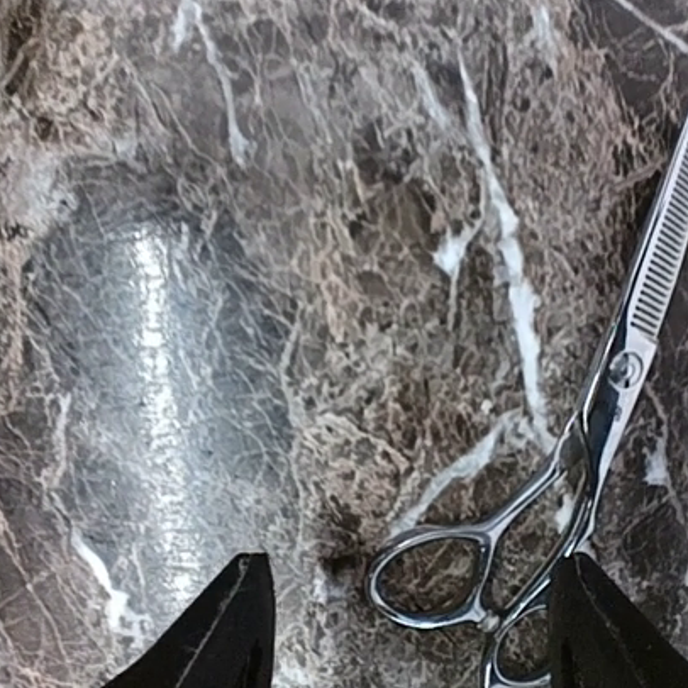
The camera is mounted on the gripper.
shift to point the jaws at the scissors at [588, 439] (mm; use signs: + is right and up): [+41, +1]
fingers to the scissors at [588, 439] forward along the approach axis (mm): 37
